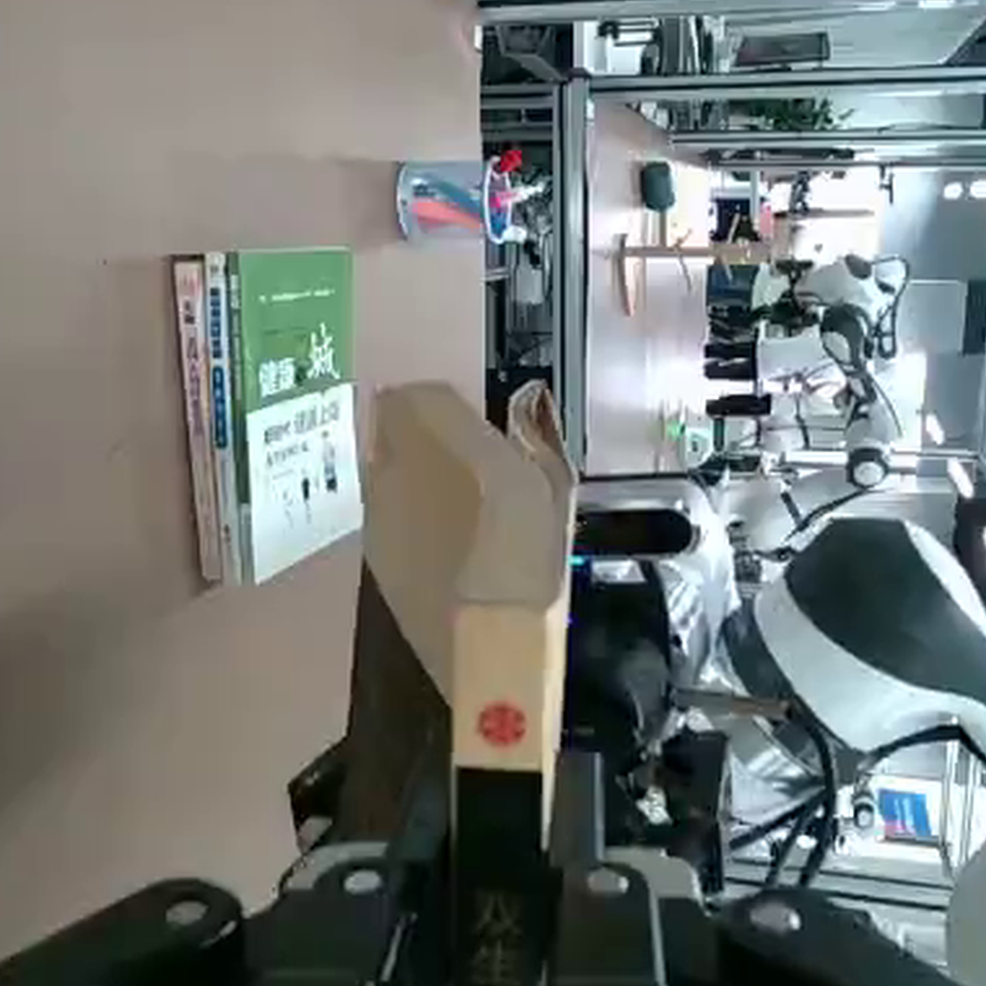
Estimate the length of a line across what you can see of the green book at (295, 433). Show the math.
Real size ≈ 23.6 cm
Edge pixels: (288, 249), (301, 558)
Size in the image = √((301 − 288)² + (558 − 249)²) = 309 px
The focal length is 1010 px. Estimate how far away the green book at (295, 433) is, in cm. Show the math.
Depth = focal length × real size / size in the image = 1010 × 23.6 / 309 = 77.1 cm
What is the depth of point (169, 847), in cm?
70.7
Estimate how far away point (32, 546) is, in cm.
56.5
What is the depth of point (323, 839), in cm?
22.2
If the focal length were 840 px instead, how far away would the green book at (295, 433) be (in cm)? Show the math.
Depth = focal length × real size / size in the image = 840 × 23.6 / 309 = 64.2 cm
